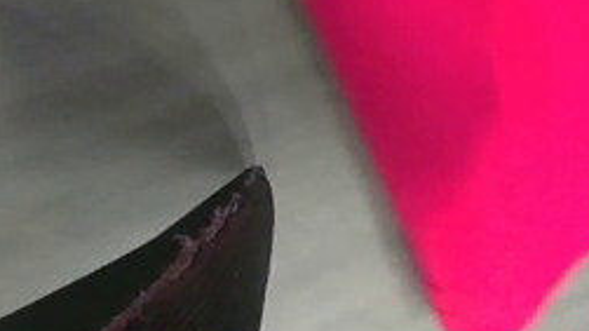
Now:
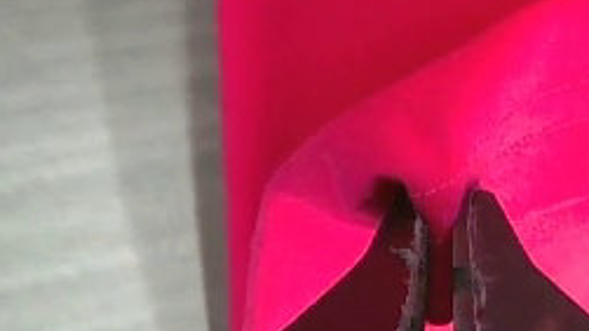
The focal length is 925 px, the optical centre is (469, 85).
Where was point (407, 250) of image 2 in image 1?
on the gripper
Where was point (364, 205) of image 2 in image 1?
moved
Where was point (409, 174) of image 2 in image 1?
moved
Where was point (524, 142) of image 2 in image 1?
moved
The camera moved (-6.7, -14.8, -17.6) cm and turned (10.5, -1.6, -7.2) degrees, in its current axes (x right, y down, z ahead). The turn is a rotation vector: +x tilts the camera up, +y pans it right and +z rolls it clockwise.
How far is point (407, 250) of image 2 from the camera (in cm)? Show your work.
In image 1: it moves with the camera, so can't triangulate
Estimated depth ≈ 10.9 cm
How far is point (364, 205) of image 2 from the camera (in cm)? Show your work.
In image 1: it moved, so can't triangulate
Estimated depth ≈ 15.3 cm
